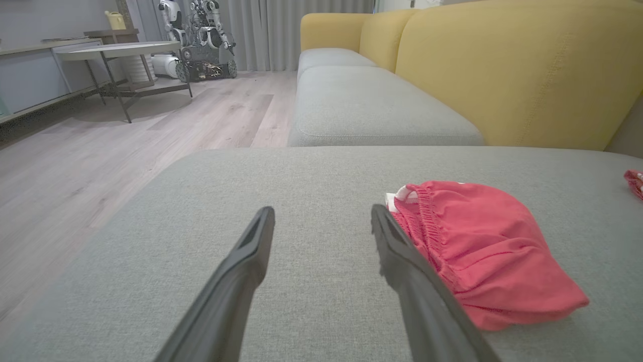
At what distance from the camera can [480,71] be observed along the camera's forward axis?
29.64 inches

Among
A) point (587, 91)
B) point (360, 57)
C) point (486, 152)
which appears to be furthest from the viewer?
point (360, 57)

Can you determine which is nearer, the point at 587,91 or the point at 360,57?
the point at 587,91

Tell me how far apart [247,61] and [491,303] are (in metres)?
3.916

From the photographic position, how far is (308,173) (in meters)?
0.397

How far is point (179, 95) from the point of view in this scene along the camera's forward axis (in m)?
2.284

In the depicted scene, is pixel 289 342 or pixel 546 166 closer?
pixel 289 342

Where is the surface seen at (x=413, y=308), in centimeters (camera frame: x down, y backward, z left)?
(3.3, -6.9, -2.6)

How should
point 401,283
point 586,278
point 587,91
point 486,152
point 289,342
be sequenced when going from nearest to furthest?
point 401,283, point 289,342, point 586,278, point 486,152, point 587,91

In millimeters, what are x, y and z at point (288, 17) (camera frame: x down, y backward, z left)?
(-2282, -3156, 433)

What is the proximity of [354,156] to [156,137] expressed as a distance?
1477 millimetres

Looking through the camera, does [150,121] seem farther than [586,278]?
Yes

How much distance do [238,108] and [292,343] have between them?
6.609 ft

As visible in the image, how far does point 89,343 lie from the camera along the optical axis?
0.636 feet

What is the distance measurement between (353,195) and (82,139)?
1897mm

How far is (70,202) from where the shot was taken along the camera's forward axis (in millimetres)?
933

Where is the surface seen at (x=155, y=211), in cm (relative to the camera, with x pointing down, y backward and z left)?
(2.8, -33.3, 22.9)

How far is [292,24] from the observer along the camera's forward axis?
3.201 m

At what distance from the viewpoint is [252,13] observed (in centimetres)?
309.9

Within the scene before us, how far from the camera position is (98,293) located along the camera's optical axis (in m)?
0.232

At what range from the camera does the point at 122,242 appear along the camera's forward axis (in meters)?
0.289

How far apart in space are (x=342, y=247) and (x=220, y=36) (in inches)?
135.68

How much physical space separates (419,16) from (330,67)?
51.9cm
